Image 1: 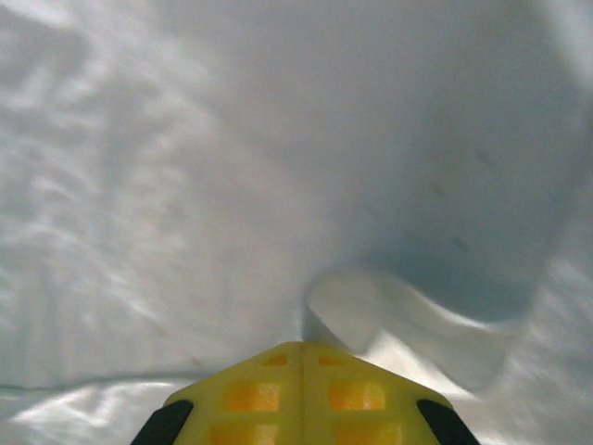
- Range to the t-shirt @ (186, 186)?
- roughly 157 mm
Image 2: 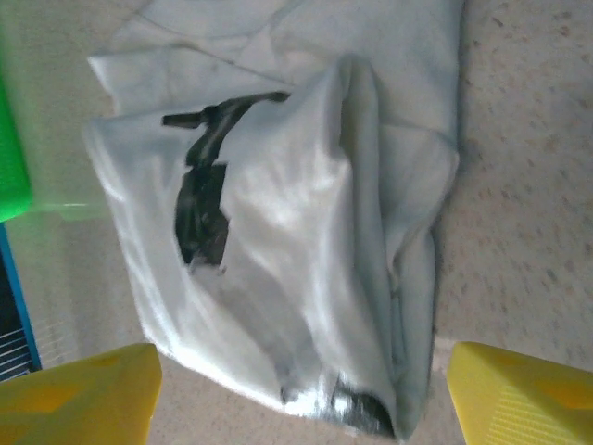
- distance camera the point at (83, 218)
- roughly 401 mm
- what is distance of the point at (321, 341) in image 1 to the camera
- roughly 147 mm
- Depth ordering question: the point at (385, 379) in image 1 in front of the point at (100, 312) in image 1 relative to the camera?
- yes
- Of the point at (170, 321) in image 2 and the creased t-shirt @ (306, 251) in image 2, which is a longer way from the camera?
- the point at (170, 321) in image 2
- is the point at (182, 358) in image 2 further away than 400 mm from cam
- no
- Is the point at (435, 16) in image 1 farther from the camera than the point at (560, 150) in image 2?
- no
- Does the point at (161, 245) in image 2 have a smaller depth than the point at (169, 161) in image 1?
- no
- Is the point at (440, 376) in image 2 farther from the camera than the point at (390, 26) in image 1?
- yes
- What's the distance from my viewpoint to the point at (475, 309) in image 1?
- roughly 115 mm
